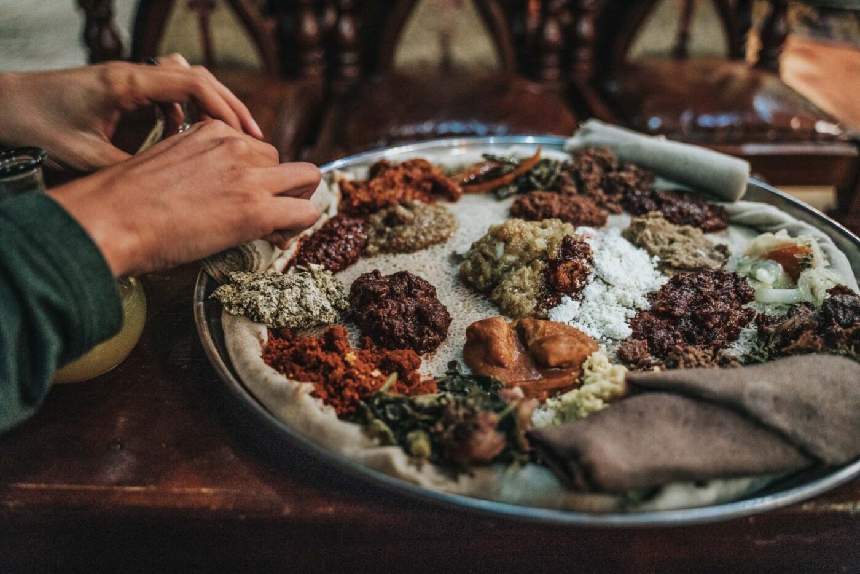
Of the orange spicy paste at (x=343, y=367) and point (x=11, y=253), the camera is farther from the orange spicy paste at (x=343, y=367).
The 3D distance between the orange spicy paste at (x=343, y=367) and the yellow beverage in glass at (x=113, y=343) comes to 5.3 inches.
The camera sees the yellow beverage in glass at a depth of 19.6 inches.
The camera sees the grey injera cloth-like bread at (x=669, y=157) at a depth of 27.0 inches.
